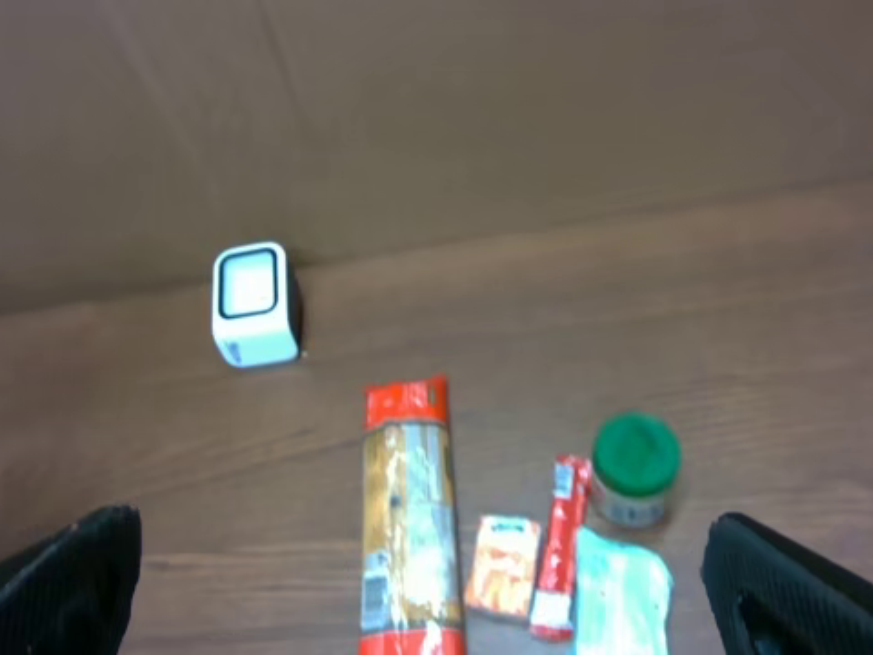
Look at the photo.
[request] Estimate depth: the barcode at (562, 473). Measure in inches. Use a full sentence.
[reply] The barcode at (562, 473) is at a depth of 21.2 inches.
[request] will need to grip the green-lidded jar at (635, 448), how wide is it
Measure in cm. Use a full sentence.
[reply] The true width of the green-lidded jar at (635, 448) is 6.3 centimeters.
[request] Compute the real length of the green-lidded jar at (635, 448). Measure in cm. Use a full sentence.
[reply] The span of the green-lidded jar at (635, 448) along its longest direction is 9.4 centimeters.
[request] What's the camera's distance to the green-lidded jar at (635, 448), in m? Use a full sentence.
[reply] The depth of the green-lidded jar at (635, 448) is 0.462 meters.
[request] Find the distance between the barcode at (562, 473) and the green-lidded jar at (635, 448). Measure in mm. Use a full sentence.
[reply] The vector from the barcode at (562, 473) to the green-lidded jar at (635, 448) has a length of 94 millimeters.
